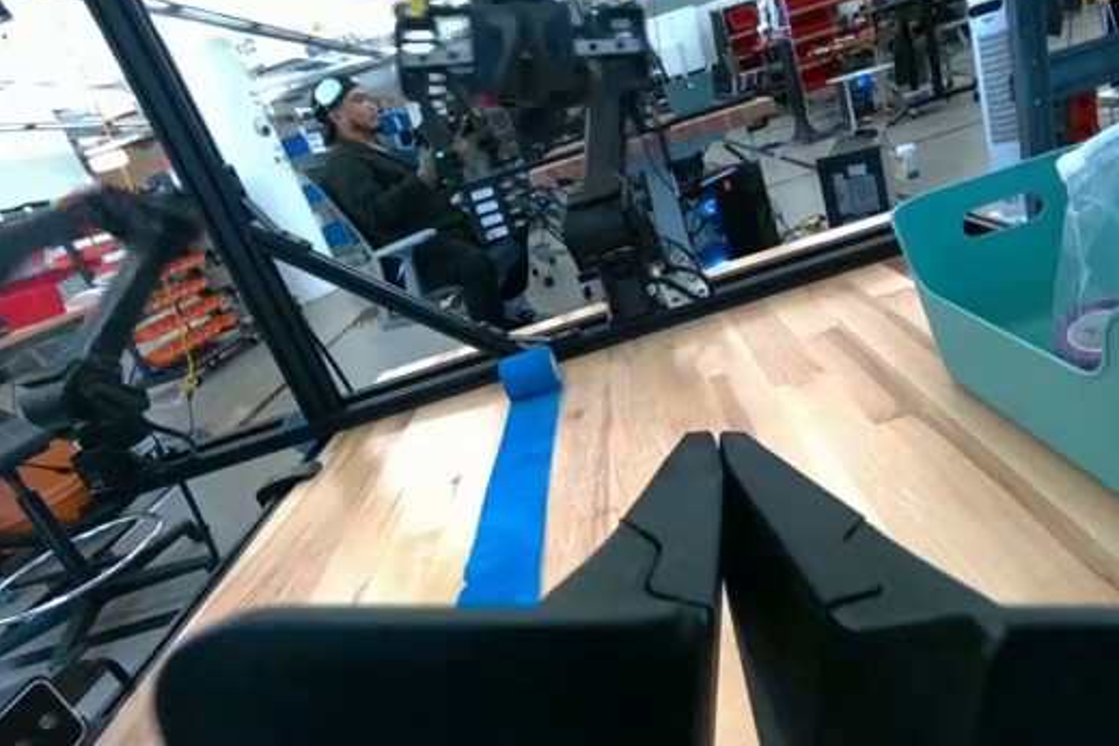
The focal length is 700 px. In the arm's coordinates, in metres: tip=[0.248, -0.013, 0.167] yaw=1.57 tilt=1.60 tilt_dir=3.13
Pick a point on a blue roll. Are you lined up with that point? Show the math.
Blue roll: pixel (503, 574)
Where the gripper would land if it went straight down: below the image
Offset right in the image ≈ -0.154 m
Offset up in the image ≈ 0.265 m
Image right, in the arm's axes = (cos(yaw), sin(yaw)) = (cos(1.57), sin(1.57)) = (0.001, 1.000)
Image up, in the arm's axes = (-sin(yaw), cos(yaw)) = (-1.000, 0.001)
Move = offset right × image right + offset up × image up = -0.154 × (0.001, 1.000) + 0.265 × (-1.000, 0.001) = (-0.265, -0.154) m
New position = tip + move = (0.248, -0.013) + (-0.265, -0.154) = (-0.017, -0.167) m
Length of the move = √((-0.265)² + (-0.154)²) = 0.306 m
Lined up (within 0.02 m)? 0.306 ≥ 0.02, so no
